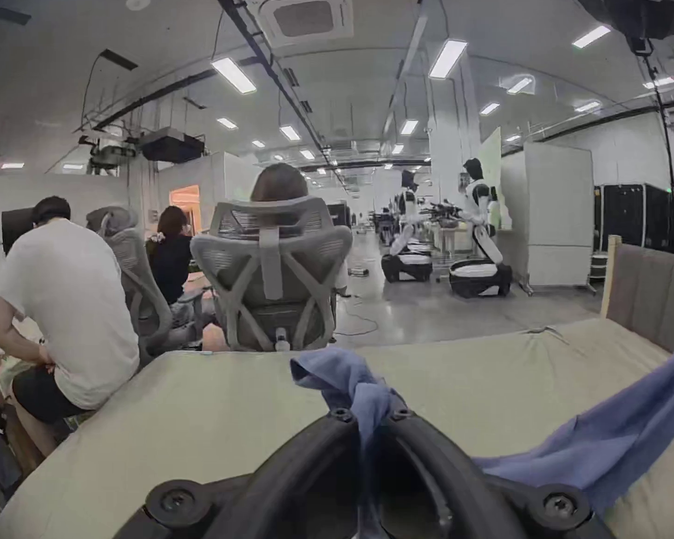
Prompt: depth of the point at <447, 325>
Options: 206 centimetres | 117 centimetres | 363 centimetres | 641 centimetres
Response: 206 centimetres

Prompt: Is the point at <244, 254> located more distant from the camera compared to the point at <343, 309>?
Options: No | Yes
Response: No

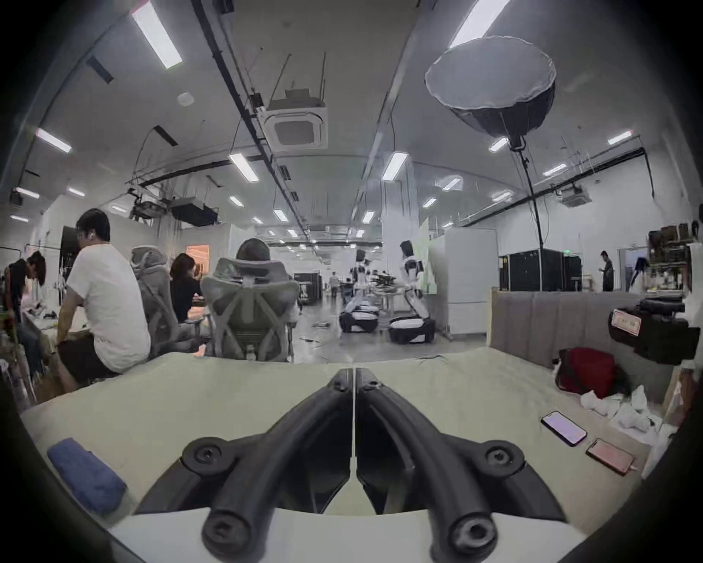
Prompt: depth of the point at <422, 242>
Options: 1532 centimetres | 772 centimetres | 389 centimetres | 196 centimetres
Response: 389 centimetres

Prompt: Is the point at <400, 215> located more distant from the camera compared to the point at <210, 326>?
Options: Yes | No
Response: Yes

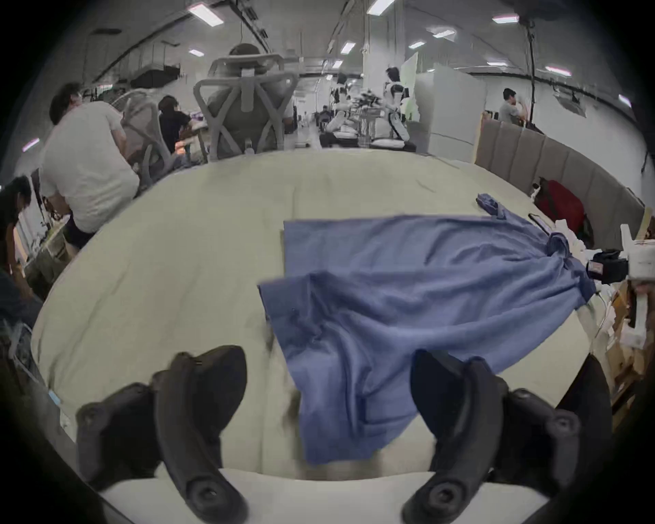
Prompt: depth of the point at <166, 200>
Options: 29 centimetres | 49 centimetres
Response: 49 centimetres

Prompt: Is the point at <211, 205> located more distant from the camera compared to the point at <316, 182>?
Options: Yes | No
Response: No

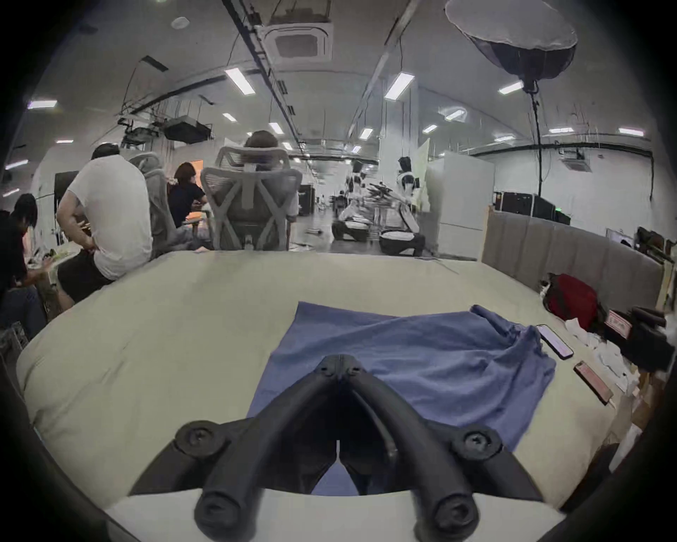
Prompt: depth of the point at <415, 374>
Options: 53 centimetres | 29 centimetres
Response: 29 centimetres

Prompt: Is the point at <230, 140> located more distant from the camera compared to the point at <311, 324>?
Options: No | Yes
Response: Yes

